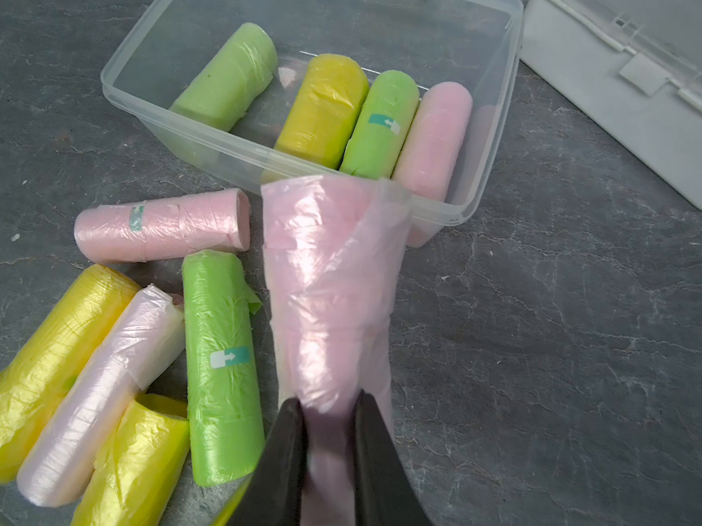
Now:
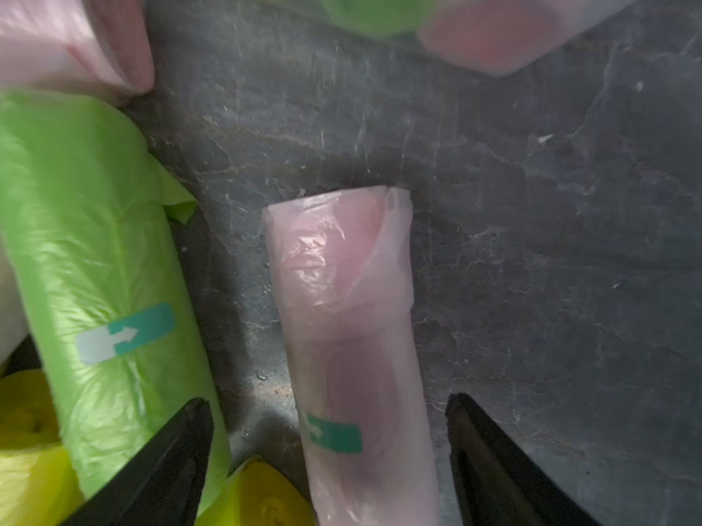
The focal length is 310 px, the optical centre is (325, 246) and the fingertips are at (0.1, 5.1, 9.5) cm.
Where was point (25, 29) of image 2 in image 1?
[213, 228]
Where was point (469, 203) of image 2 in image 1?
[407, 309]
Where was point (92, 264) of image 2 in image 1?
[222, 321]
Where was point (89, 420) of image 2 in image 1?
[207, 396]
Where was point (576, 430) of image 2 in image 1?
[490, 464]
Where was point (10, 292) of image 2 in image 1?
[173, 338]
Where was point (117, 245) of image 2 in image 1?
[232, 315]
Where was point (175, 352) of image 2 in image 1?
[249, 373]
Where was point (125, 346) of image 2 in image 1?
[229, 362]
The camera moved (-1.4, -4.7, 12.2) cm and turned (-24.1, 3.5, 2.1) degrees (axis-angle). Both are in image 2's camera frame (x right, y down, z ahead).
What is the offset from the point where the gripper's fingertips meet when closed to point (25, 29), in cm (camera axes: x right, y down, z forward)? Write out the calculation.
Same point in image 1: (213, 228)
Lens distortion: small
Without the rotation = (213, 228) rotated by (24.1, -3.5, -2.1) degrees = (172, 88)
Shift in x = 172 - 25 = 147 px
Pixels from centre = 172 - 325 = -153 px
Depth = (focal length * move right - pixels from centre * move ahead) / shift = (310 * (-1.4) - (-153) * 12.2) / 147 = (-434 - (-1866.6)) / 147 = 1432.6 / 147 = 9.7 cm
Right of the camera ≈ -9.4 cm
Down from the camera ≈ -6.3 cm
Offset = (right, down, depth) - fingertips = (-9.4, -6.3, 9.7) - (0.1, 5.1, 9.5) = (-9.5, -11.4, 0.2) cm
Is that point where the fingertips would close? no
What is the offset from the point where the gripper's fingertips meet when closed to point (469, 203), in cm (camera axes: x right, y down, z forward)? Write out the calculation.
Same point in image 1: (407, 309)
Lens distortion: small
Without the rotation = (407, 309) rotated by (24.1, -3.5, -2.1) degrees = (387, 174)
Shift in x = 387 - 469 = -82 px
Pixels from centre = 387 - 325 = 62 px
Depth = (focal length * move right - pixels from centre * move ahead) / shift = (310 * (-1.4) - 62 * 12.2) / (-82) = (-434 - 756.4) / (-82) = -1190.4 / (-82) = 14.5 cm
Right of the camera = (x - centre x) * depth / focal length = (469 - 325) * 14.5 / 310 = 6.7 cm
Down from the camera = (y - centre y) * depth / focal length = (203 - 246) * 14.5 / 310 = -2.0 cm
Offset = (right, down, depth) - fingertips = (6.7, -2.0, 14.5) - (0.1, 5.1, 9.5) = (6.6, -7.1, 5.0) cm
Is that point where the fingertips would close? no
